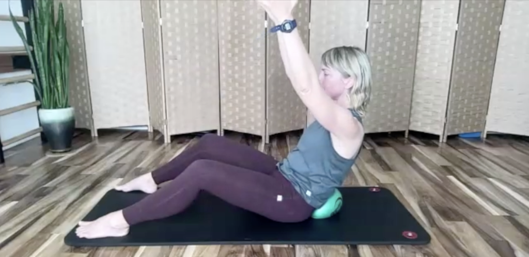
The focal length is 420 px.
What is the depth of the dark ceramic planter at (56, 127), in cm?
318.6
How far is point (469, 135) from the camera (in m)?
3.83
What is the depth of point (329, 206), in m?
1.98
